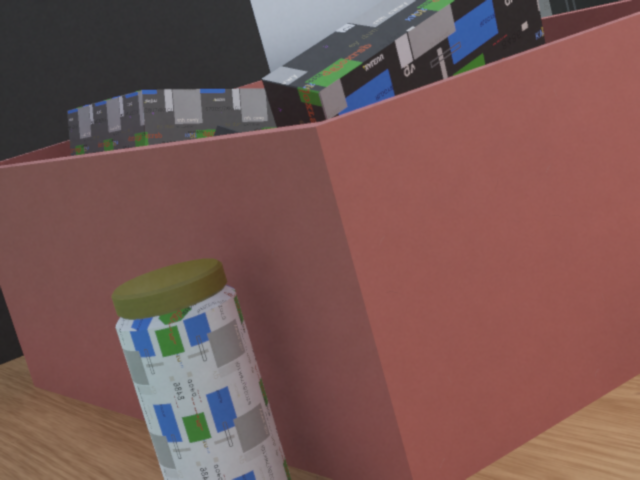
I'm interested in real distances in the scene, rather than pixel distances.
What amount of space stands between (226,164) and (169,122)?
0.309m

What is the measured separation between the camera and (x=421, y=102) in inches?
25.33

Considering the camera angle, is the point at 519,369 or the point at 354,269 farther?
the point at 519,369

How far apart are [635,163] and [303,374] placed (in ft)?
0.831

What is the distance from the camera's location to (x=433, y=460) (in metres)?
0.650

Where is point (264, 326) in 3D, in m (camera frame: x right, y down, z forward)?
(-0.035, 0.054, 0.721)

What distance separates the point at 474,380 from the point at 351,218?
128mm

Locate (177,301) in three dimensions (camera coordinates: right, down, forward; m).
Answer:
(-0.080, 0.034, 0.649)

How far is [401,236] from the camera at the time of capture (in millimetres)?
636

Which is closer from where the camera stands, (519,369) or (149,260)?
(519,369)

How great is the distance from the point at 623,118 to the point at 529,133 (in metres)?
0.084

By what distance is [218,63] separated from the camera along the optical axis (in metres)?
1.410

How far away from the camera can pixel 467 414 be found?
2.179ft

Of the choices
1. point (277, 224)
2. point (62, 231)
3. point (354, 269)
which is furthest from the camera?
point (62, 231)

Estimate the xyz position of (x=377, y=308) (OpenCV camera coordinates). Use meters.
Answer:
(0.031, 0.037, 0.627)

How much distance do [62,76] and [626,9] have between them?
66.5 cm

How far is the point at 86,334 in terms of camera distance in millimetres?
977

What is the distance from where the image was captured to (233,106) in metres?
1.023

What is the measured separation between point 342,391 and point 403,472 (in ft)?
0.194

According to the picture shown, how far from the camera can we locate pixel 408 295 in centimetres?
63.9

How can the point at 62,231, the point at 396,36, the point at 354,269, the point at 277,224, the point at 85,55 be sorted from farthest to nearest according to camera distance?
1. the point at 85,55
2. the point at 62,231
3. the point at 396,36
4. the point at 277,224
5. the point at 354,269

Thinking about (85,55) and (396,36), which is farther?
(85,55)

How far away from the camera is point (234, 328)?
26.29 inches
